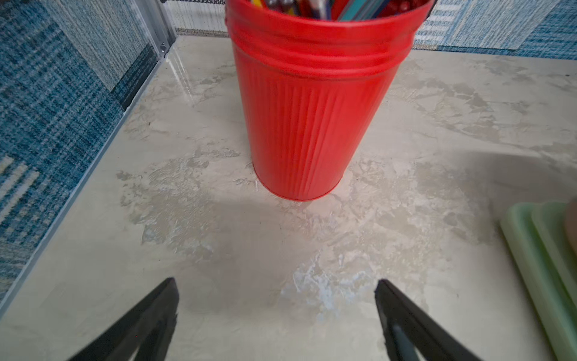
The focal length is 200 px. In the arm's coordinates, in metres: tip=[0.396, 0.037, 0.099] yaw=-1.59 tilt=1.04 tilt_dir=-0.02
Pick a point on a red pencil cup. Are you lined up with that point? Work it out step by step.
Red pencil cup: at (312, 124)
Spot straight below the gripper: (279, 300)
Gap right in the image ≈ 0.021 m
Gap up in the image ≈ 0.082 m
Image right, in the arm's axes = (cos(yaw), sin(yaw)) = (cos(-1.59), sin(-1.59)) = (-0.019, -1.000)
Image up, in the arm's axes = (-sin(yaw), cos(yaw)) = (1.000, -0.019)
Move = gap right × image right + gap up × image up = 0.021 × (-0.019, -1.000) + 0.082 × (1.000, -0.019) = (0.082, -0.023) m
Target = tip + move = (0.396, 0.037) + (0.082, -0.023) = (0.478, 0.014) m
Length of the move = √(0.082² + (-0.023)²) = 0.085 m
Lined up (within 0.02 m)? 0.085 ≥ 0.02, so no
